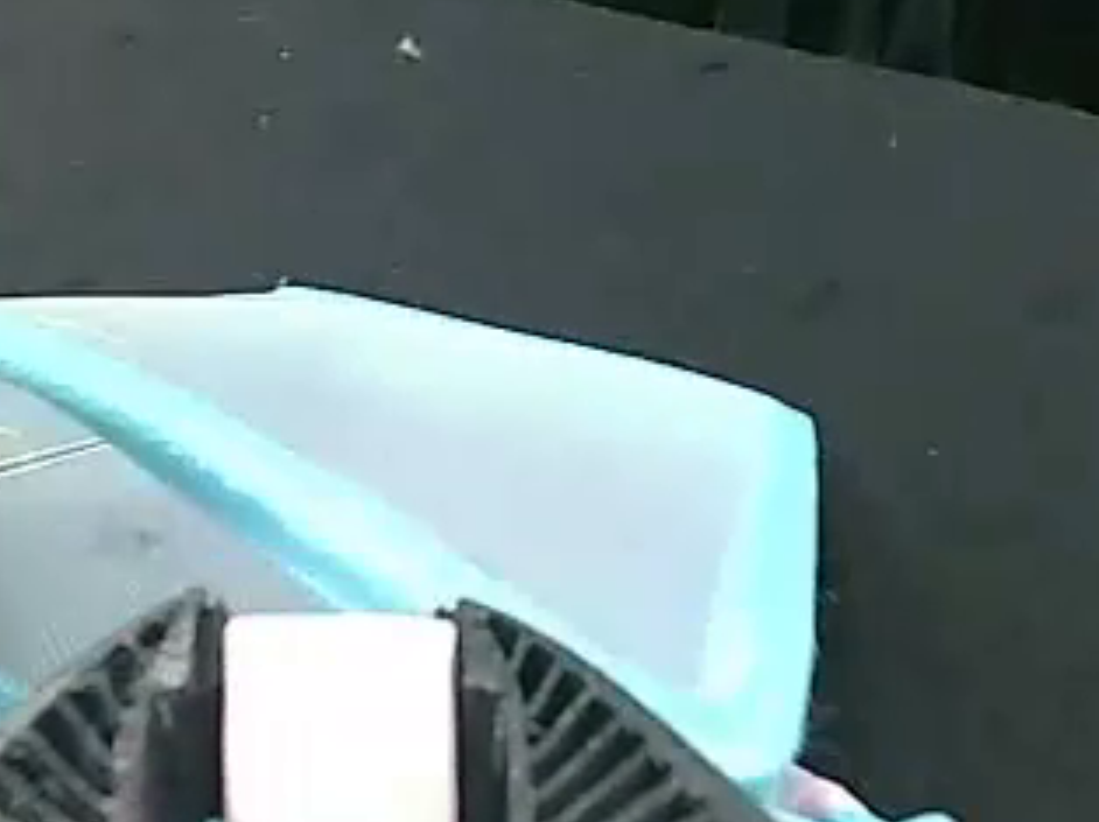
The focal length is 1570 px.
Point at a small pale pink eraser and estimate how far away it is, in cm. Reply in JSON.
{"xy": [348, 739], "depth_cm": 12.5}
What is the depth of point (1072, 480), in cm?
33.4
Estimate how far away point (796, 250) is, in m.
0.39
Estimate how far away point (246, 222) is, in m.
0.40
